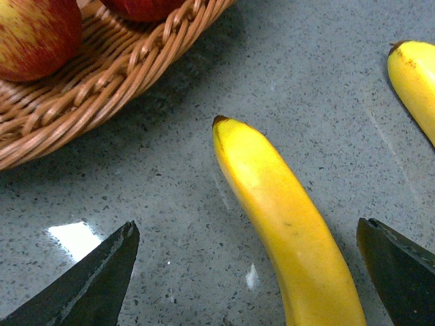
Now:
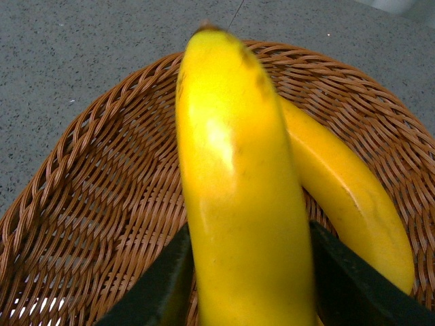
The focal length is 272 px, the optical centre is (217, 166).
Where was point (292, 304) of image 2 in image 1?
moved
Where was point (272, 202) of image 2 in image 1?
moved
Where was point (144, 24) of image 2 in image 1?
out of view
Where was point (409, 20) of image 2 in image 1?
out of view
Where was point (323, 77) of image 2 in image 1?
out of view
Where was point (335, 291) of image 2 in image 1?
on the gripper
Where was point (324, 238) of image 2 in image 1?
on the gripper
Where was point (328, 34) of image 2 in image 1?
out of view
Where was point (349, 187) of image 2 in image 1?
out of view
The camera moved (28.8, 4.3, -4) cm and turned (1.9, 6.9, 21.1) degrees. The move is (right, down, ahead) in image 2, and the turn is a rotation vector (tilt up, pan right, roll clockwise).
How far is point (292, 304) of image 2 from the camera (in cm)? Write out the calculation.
Same point in image 1: it moved, so can't triangulate
Depth ≈ 7.2 cm
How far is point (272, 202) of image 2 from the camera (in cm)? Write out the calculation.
Same point in image 1: it moved, so can't triangulate
Depth ≈ 7.2 cm
